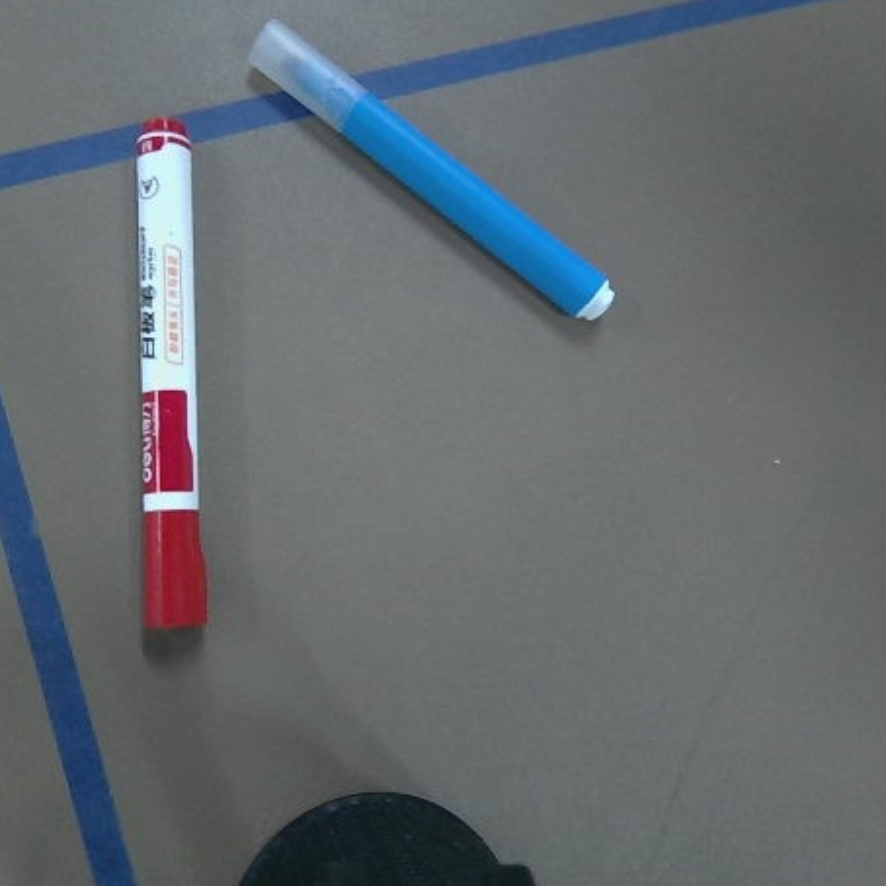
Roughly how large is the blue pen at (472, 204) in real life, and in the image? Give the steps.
True size ≈ 13.4 cm
Edge pixels: (259, 35), (604, 310)
Size in pixels = √((604 - 259)² + (310 - 35)²) = 441 px
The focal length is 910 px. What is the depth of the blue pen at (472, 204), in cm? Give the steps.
Distance from the camera = focal length · true size / size in pixels = 910 · 13.4 / 441 = 27.7 cm
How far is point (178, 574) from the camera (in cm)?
24.4
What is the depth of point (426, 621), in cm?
26.4
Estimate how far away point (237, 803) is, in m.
0.248
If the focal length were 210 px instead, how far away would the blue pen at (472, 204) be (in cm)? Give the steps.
Distance from the camera = focal length · true size / size in pixels = 210 · 13.4 / 441 = 6.4 cm
